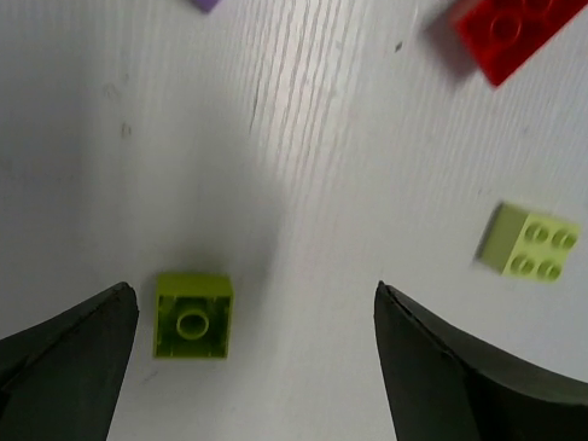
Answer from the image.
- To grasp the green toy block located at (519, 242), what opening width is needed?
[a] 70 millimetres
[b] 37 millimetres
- [b] 37 millimetres
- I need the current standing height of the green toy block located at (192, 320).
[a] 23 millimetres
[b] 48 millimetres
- [a] 23 millimetres
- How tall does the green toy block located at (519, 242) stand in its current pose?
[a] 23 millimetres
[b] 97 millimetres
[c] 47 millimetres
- [a] 23 millimetres
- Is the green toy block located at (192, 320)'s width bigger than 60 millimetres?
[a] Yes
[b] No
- [b] No
